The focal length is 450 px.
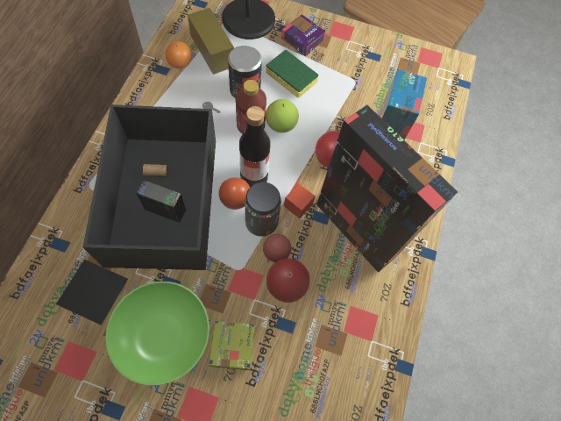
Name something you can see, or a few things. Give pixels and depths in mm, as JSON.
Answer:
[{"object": "box", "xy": [379, 189], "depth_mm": 722}, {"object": "jar", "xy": [262, 209], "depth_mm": 825}, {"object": "sponge", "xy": [292, 74], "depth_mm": 1075}]

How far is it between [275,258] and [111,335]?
32.6 cm

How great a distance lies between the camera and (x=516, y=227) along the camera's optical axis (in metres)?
1.909

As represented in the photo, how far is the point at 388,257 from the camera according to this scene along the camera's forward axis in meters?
0.839

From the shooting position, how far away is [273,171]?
99.7 centimetres

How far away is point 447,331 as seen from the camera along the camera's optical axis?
1.713 m

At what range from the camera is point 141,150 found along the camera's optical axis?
39.16 inches

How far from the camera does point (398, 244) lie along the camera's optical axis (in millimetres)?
779

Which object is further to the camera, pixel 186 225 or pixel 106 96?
pixel 106 96

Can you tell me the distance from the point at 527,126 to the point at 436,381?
4.182ft

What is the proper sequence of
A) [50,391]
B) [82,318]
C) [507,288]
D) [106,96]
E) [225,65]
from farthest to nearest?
1. [507,288]
2. [106,96]
3. [225,65]
4. [82,318]
5. [50,391]

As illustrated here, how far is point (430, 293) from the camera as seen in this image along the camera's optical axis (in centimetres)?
176.9

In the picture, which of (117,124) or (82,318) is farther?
(117,124)

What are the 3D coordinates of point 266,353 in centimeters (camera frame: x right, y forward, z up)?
(-2.5, 84.2, -26.5)

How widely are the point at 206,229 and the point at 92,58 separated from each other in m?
0.792

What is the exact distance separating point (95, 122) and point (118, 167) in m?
0.624

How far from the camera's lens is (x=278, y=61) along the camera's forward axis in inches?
42.81

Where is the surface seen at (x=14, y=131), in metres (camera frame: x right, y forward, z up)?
(-0.663, 1.127, 0.198)
